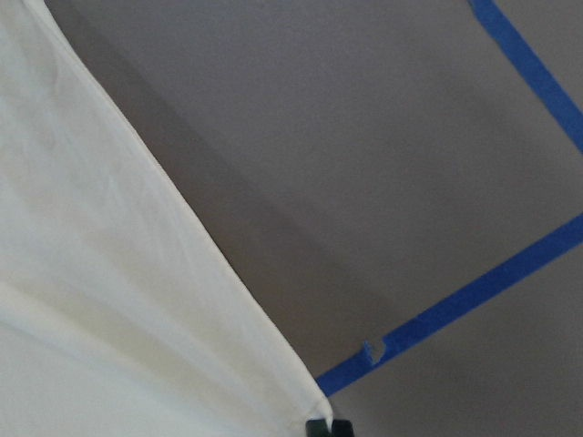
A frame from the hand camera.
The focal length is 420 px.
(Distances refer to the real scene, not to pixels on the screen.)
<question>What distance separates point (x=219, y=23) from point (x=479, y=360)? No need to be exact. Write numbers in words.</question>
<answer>twenty centimetres</answer>
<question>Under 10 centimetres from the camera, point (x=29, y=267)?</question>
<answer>no</answer>
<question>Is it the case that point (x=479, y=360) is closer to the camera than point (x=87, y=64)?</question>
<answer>yes</answer>
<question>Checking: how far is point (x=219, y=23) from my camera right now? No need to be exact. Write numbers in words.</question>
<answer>twenty-one centimetres</answer>
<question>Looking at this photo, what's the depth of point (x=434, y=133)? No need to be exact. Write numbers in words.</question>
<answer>nineteen centimetres</answer>
